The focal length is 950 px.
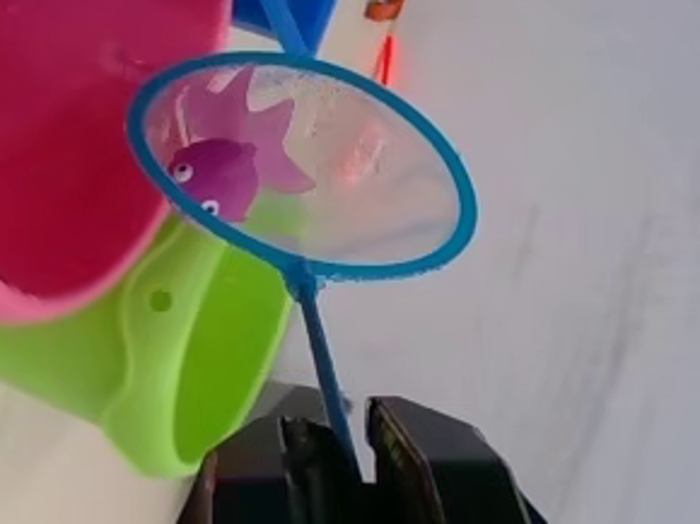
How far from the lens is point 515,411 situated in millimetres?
728

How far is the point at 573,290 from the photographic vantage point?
719 mm

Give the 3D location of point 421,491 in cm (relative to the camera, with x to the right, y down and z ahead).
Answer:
(0.5, 1.7, 7.0)

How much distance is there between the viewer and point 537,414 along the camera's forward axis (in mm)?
725

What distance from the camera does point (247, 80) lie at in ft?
0.687

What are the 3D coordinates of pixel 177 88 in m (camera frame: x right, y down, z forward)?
(-0.037, -0.036, 0.201)

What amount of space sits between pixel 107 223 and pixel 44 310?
0.095ft

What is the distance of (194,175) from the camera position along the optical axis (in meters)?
0.197

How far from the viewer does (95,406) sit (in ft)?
0.933

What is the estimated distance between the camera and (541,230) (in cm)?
72.3

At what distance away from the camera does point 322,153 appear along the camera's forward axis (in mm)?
214

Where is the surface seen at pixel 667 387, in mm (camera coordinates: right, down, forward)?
(233, 94, 705)

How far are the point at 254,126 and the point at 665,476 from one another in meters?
0.589

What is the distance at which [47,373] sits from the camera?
284 millimetres
